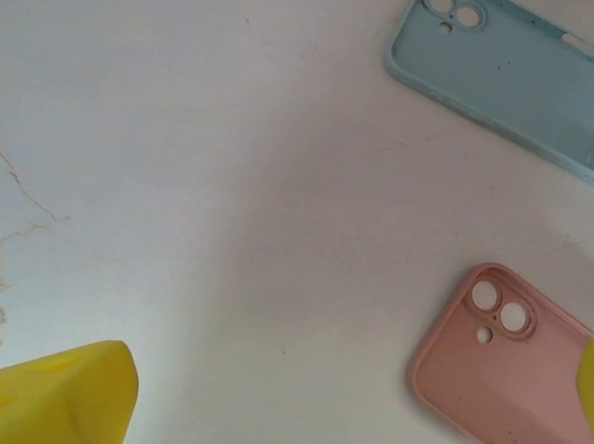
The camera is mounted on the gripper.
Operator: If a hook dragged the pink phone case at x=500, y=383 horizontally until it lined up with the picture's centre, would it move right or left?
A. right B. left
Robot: B
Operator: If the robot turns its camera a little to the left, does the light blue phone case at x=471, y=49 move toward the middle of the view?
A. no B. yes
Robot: A
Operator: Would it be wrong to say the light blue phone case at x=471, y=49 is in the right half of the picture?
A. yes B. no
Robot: B
